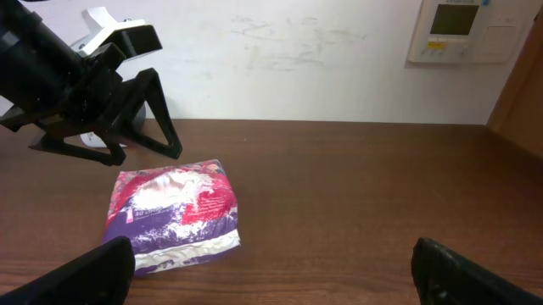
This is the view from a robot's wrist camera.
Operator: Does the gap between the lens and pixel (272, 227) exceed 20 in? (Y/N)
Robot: N
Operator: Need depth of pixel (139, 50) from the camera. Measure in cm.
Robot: 25.5 cm
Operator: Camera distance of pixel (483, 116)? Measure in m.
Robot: 0.659 m
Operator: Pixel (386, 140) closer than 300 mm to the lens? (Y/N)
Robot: N
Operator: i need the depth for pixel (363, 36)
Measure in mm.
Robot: 552 mm
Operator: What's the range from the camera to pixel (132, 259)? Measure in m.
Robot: 0.096 m
